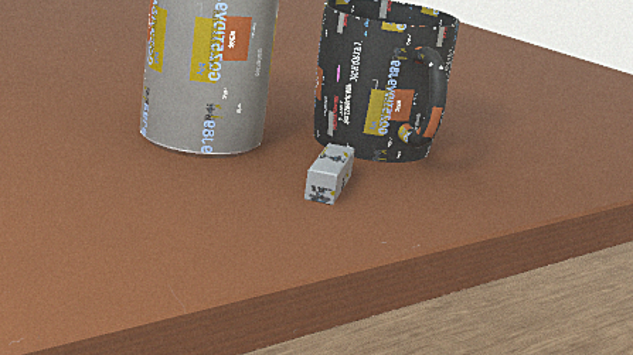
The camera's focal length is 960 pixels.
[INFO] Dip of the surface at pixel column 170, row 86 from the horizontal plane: 90°
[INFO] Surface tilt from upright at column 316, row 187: 0°
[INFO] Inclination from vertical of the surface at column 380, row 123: 5°
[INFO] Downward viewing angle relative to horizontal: 20°
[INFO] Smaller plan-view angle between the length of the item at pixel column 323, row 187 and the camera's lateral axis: 77°
